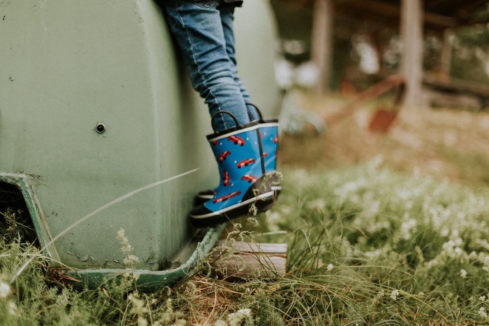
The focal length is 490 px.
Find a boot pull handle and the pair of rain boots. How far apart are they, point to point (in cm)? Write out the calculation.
Boot pull handle: pixel (221, 112), depth ≈ 93.4 cm
Pair of rain boots: pixel (240, 173), depth ≈ 93.4 cm
Gap in the image plane ≈ 12.1 cm
Depth gap = 93.4 − 93.4 = 0.0 cm
Total distance = √(gap in the image plane² + depth gap²) = √(12.1² + 0.0²) = 12.1 cm
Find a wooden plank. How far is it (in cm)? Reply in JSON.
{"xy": [249, 260], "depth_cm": 95.7}
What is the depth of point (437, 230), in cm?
114.2
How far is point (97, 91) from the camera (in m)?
0.841
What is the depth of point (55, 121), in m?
0.847
